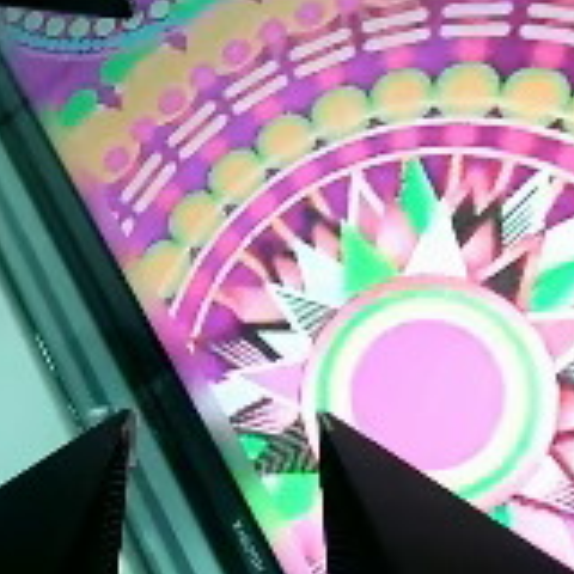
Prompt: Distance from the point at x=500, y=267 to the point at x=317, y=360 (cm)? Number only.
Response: 10.9

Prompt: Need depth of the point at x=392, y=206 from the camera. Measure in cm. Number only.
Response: 47.6

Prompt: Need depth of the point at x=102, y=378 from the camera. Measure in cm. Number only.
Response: 50.7

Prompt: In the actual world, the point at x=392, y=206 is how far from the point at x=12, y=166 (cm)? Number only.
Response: 28.3

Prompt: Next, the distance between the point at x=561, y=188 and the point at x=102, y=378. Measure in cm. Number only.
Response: 28.6

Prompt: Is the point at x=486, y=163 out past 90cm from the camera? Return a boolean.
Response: false

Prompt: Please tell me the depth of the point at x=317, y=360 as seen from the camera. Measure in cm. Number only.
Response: 46.2

